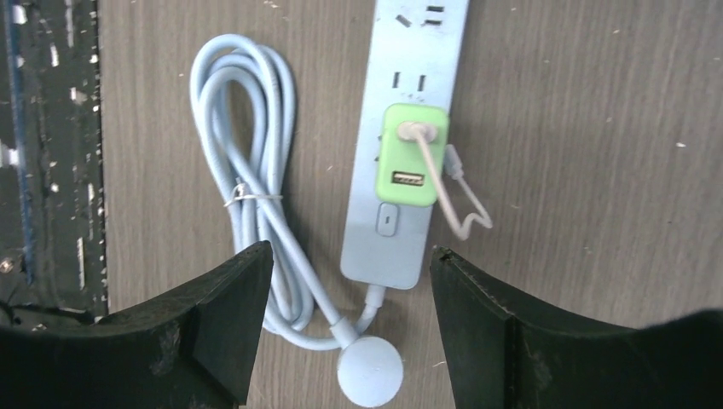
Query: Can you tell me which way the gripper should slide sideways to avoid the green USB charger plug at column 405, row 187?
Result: left
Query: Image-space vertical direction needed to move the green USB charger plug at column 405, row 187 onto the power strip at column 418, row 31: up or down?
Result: up
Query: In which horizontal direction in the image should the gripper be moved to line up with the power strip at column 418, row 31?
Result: right
